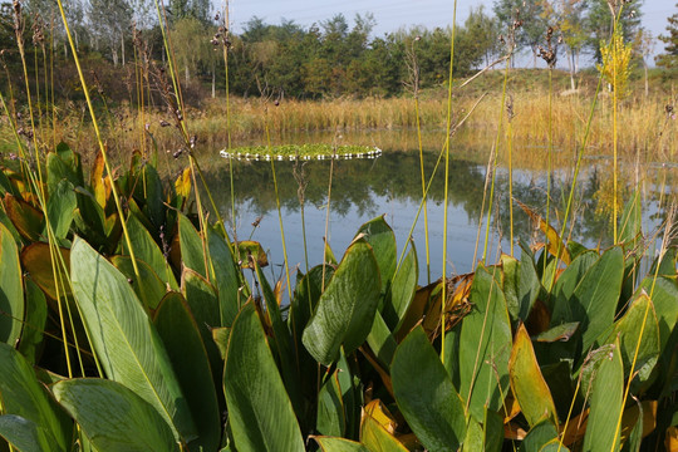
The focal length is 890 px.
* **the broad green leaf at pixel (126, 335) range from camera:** 1.74 m
